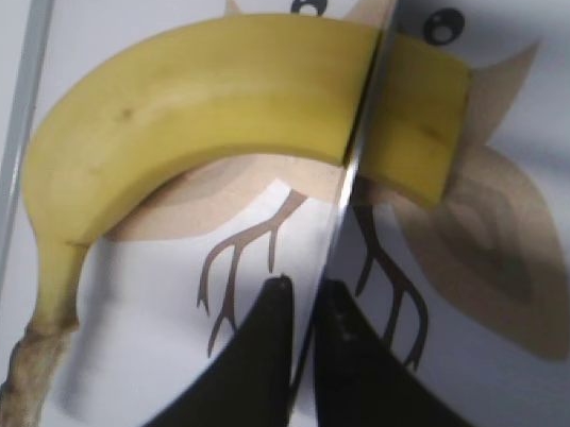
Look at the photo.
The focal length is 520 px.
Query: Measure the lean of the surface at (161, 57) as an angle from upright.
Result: Approximately 76°.
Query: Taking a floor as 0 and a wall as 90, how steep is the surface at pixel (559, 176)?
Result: Approximately 3°.
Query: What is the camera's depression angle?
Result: Approximately 76°.
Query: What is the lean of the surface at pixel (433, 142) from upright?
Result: Approximately 74°.
